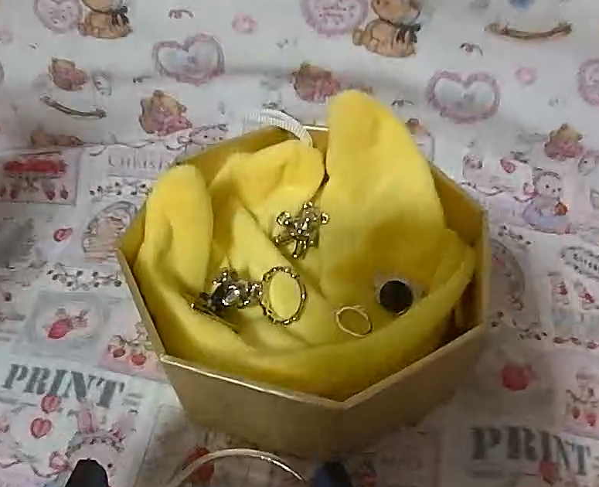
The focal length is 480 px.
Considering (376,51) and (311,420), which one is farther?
(376,51)

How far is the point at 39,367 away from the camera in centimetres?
15.8

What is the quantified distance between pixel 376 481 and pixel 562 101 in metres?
0.195

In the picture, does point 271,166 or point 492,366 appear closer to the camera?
point 492,366

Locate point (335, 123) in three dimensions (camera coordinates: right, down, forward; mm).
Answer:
(15, -46, 176)

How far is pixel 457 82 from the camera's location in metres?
0.212

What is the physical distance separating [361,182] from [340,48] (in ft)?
0.241

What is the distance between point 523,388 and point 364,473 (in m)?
0.066

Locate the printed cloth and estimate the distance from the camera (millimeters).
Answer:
[594, 375], 161 millimeters

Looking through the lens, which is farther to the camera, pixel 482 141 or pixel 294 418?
pixel 482 141

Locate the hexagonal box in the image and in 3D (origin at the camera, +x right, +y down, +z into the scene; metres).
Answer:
(308, 406), at (0.003, 0.039, 0.112)

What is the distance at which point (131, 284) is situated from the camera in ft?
0.457

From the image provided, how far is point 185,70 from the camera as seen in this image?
0.226 meters

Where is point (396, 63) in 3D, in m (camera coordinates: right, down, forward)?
(0.048, -0.086, 0.211)

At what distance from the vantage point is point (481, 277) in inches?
5.51

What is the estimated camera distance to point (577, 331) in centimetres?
17.6

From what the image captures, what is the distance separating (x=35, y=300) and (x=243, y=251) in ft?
0.310

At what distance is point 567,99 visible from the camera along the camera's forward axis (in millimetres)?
202

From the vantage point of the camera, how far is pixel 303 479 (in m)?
0.132
